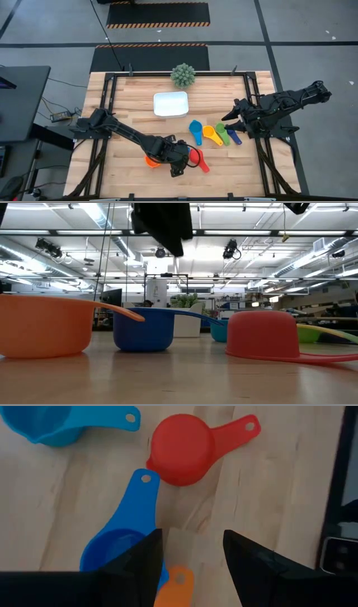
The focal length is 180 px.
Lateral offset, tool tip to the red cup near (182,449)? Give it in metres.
left: 0.009 meters
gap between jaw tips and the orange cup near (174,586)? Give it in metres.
0.120 meters
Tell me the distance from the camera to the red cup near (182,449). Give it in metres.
0.178 meters
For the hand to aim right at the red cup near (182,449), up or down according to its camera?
up
